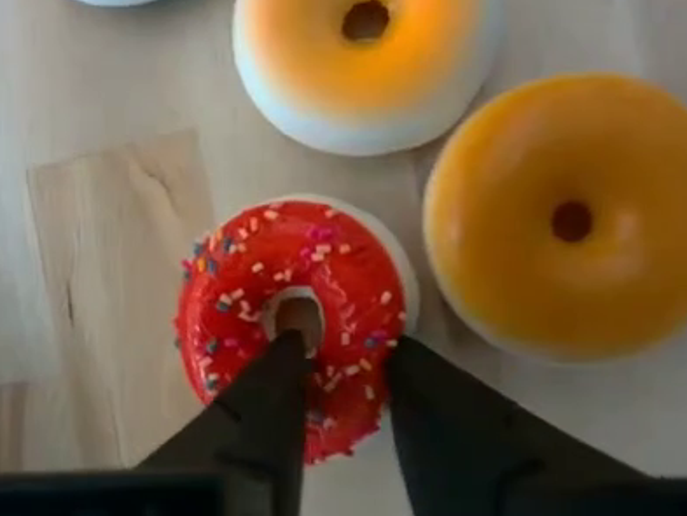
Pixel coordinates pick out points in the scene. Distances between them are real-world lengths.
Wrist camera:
distance point (346, 30) and point (548, 259)
Answer:
2.3 in.
distance point (193, 285) and point (312, 387)
Answer:
1.1 in.
distance point (589, 224) and point (455, 492)
Answer:
2.2 in.
Is point (346, 30) out past 2 in from the camera?
Answer:
Yes.
what is distance of point (312, 387) to the camera
Answer:
3.9 in.
